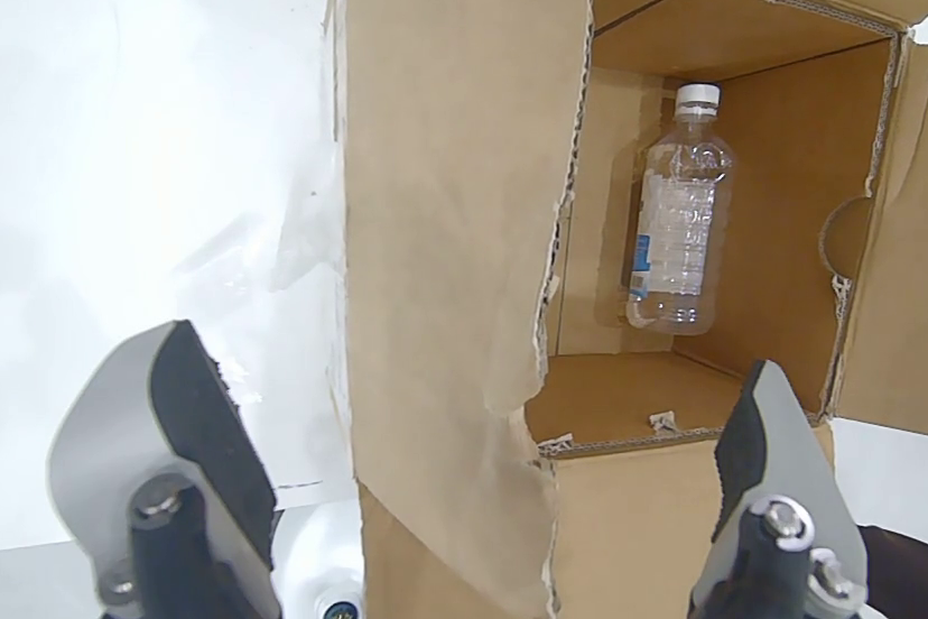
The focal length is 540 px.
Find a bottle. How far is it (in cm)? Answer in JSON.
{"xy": [679, 212], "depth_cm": 39.1}
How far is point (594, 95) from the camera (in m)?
0.402
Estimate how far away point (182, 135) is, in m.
0.322
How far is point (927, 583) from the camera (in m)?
0.848
